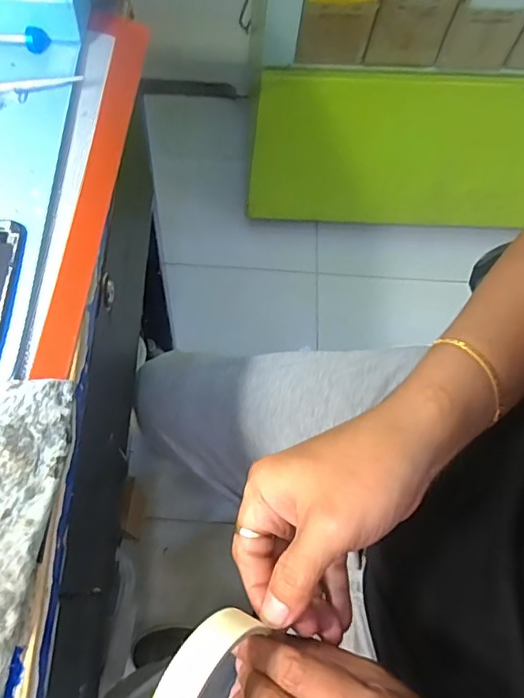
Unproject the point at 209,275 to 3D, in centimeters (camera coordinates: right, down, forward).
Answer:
(-13.1, -17.8, 130.0)

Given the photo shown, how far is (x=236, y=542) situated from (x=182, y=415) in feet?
0.996

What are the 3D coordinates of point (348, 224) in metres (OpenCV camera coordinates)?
(0.209, -0.304, 1.356)

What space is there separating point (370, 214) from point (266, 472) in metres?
1.153

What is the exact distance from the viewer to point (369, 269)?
4.518ft

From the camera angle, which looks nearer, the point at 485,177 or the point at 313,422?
the point at 313,422

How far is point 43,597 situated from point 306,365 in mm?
370

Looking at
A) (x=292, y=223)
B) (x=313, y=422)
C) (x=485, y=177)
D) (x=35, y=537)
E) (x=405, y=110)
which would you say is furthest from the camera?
(x=292, y=223)

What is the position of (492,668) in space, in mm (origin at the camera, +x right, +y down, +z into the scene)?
(132, 184, 309)

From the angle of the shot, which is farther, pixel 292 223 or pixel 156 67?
pixel 156 67

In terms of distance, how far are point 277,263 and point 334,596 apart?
3.494 feet

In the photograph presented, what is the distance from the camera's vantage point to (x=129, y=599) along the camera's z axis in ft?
2.395

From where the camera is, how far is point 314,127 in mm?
1097

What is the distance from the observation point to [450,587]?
344 mm

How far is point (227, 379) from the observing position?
585 millimetres

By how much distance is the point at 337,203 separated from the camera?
1.297m

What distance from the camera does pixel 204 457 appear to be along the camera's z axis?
593mm

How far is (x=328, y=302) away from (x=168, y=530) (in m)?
0.676

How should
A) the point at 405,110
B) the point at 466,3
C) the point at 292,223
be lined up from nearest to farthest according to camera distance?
the point at 466,3 → the point at 405,110 → the point at 292,223

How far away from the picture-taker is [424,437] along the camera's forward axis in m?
0.277

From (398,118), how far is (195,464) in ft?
2.664

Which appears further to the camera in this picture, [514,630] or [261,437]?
[261,437]

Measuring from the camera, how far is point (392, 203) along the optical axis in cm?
129.7
